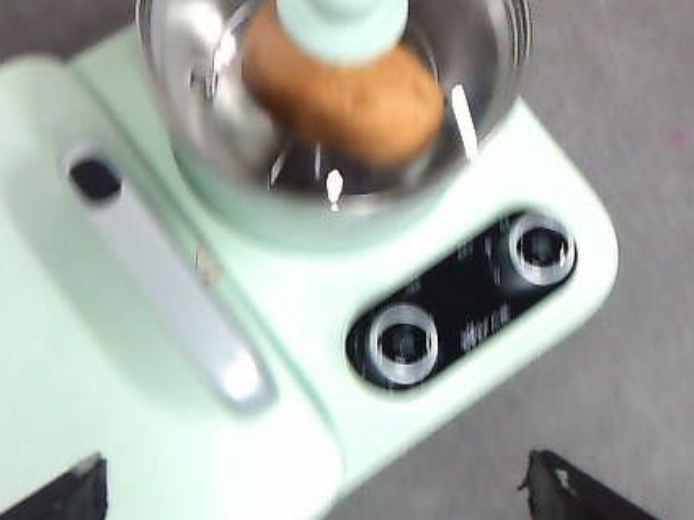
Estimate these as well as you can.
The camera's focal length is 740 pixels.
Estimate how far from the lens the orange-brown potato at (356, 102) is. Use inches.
It's about 12.0 inches away.
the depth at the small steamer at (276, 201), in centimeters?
29.1 centimeters from the camera.
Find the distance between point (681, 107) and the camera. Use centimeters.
Looks like 47.7 centimeters.
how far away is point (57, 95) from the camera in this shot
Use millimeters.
Approximately 344 millimeters.
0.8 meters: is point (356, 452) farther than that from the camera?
No.
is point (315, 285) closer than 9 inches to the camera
No.
